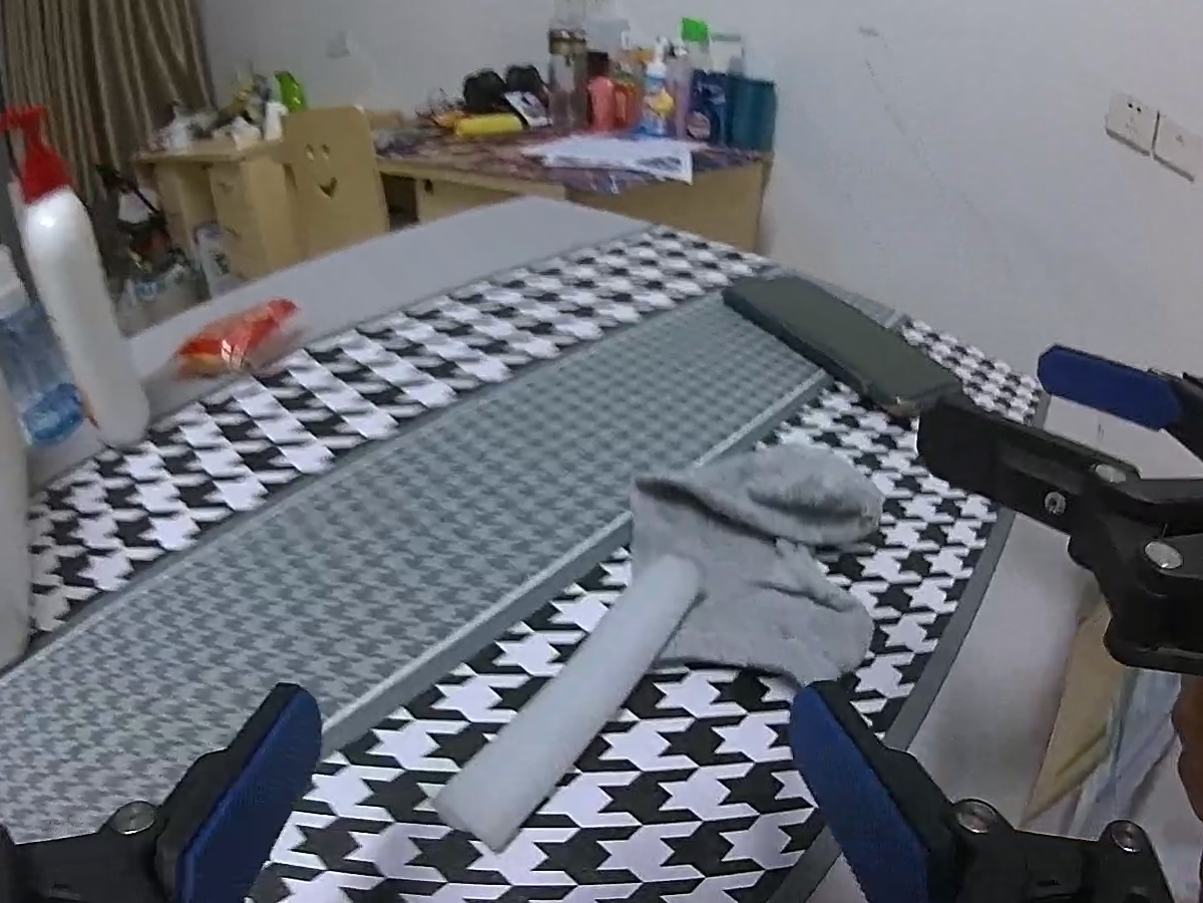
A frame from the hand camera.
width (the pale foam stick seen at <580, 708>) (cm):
1.9
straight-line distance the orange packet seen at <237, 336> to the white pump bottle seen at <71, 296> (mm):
113
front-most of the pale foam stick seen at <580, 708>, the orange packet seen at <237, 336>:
pale foam stick
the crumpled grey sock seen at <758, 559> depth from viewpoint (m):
0.211
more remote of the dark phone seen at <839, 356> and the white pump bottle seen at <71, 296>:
dark phone
